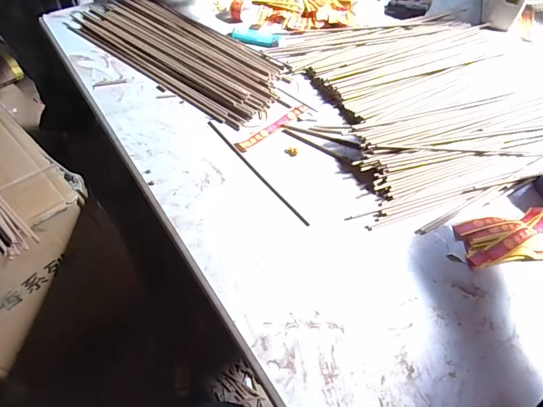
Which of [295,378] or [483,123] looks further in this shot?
[483,123]

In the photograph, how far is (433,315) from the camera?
0.38m

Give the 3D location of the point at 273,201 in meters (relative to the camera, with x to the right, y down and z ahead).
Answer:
(0.002, -0.003, 0.443)

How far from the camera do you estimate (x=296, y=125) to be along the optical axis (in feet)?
1.68

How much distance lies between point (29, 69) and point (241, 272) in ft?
2.36

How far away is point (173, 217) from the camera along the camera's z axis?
420 mm

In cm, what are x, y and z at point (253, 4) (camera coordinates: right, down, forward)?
(-3.1, -34.1, 64.8)

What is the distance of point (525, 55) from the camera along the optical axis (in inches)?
24.50

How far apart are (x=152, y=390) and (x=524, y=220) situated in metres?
0.67

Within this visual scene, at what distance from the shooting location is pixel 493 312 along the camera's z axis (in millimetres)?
390

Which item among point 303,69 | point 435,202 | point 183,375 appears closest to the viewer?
point 435,202

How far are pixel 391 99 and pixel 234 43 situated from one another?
0.838 feet

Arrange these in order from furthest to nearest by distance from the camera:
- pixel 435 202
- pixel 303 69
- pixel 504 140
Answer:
pixel 303 69
pixel 504 140
pixel 435 202

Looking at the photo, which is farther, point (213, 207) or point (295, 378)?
point (213, 207)

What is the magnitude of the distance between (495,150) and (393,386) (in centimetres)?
33.8

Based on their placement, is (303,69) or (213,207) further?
(303,69)

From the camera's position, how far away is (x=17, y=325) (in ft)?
1.76

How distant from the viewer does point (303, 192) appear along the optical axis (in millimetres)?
454

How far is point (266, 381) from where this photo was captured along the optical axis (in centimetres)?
34.0

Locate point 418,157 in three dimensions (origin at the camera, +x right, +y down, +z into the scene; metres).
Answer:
(0.182, -0.057, 0.471)

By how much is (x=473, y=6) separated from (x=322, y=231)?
0.59 metres

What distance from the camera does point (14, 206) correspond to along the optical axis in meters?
0.44

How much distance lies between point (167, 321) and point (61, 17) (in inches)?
22.16
